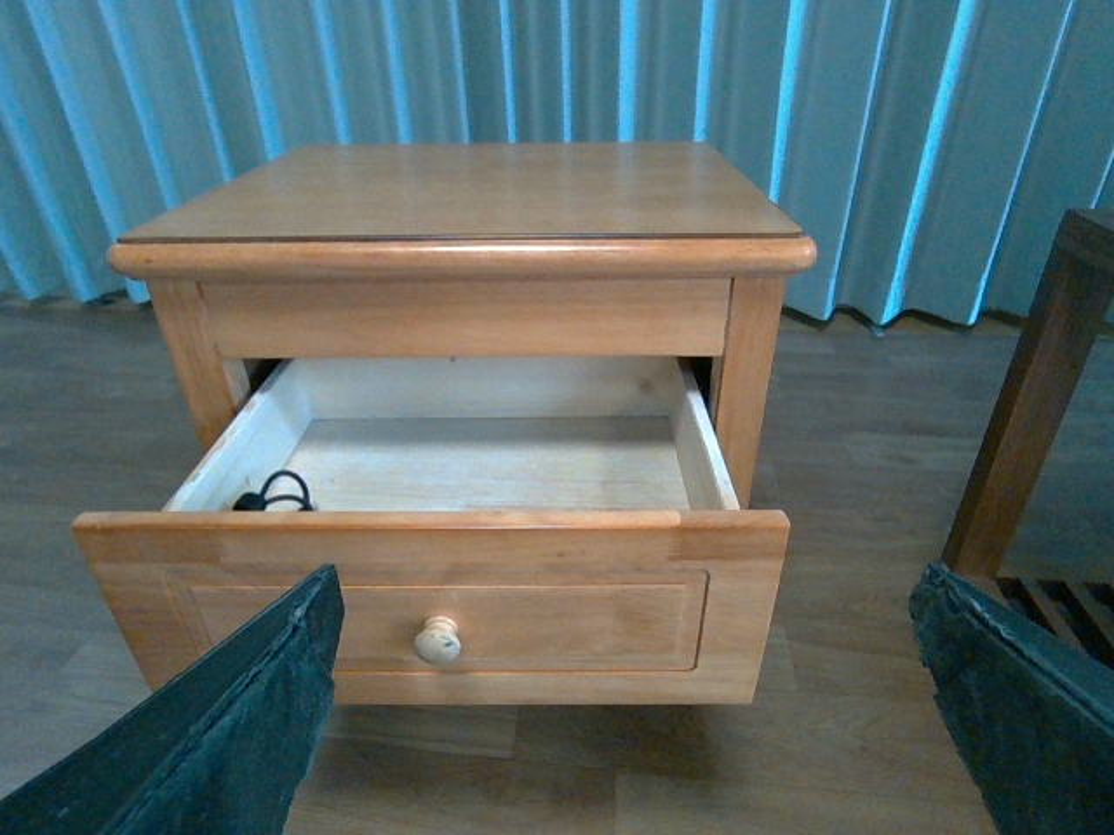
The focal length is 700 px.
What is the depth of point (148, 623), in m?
0.392
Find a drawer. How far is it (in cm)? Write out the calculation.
Pixel: (449, 522)
Endpoints: (77, 533), (787, 529)
Size in pixels = sqrt((787 - 77)^2 + (533 - 529)^2) = 710 px
Actual size: about 36.7 cm
Distance from the camera = focal length * actual size / size in pixels = 700 * 36.7 / 710 = 36.2 cm
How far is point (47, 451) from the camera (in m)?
1.162
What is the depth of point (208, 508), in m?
0.455
